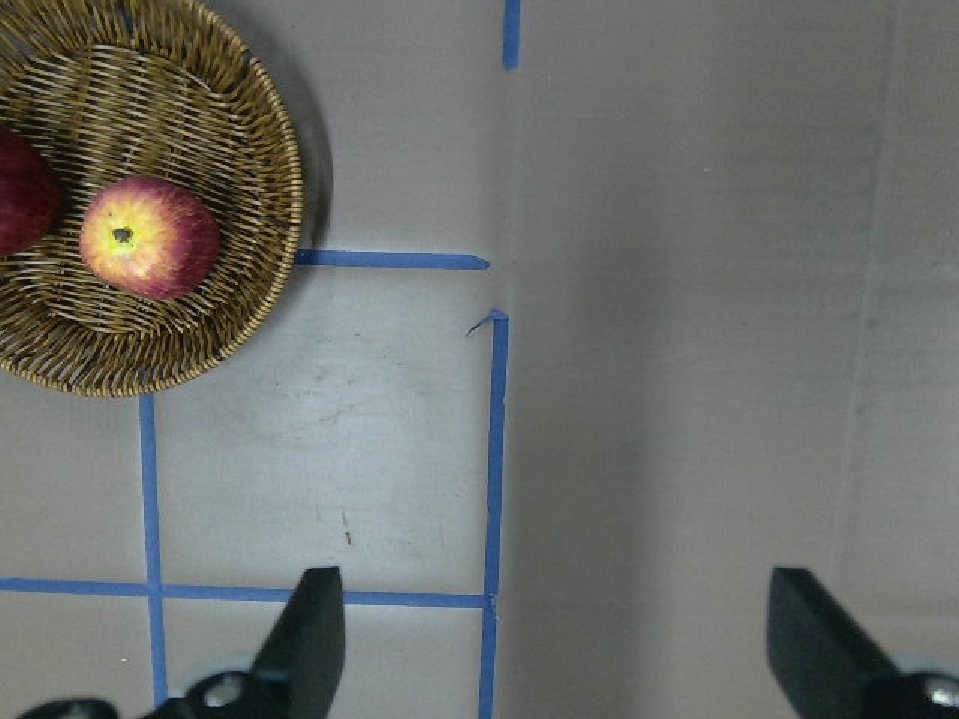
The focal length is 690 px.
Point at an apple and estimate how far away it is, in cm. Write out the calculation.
Position in the image: (147, 232)
Edges: (127, 289), (173, 183)
Apparent size = sqrt((173 - 127)^2 + (289 - 183)^2) = 116 px
Real size: about 6.5 cm
Distance = focal length * real size / apparent size = 690 * 6.5 / 116 = 38.7 cm
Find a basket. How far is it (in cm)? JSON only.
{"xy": [122, 89], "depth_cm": 42.8}
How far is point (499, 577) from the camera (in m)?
0.48
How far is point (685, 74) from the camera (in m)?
0.43
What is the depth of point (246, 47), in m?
0.39
